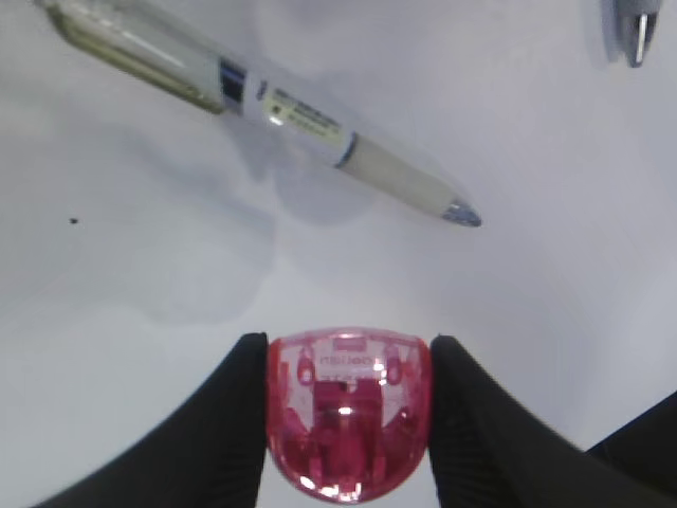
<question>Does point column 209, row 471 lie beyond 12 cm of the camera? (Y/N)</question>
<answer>N.</answer>
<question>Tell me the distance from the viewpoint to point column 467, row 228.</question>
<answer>17.8 cm.</answer>
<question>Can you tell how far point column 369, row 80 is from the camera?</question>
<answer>14.8 cm.</answer>
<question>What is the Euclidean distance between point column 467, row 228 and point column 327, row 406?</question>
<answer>9.1 cm.</answer>
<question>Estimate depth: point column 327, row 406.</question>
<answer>11.0 cm.</answer>
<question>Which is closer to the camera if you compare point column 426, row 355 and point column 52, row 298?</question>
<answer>Point column 426, row 355.</answer>
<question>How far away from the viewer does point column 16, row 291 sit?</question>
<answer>15.6 cm.</answer>
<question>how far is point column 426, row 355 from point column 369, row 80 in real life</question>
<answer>7.9 cm.</answer>
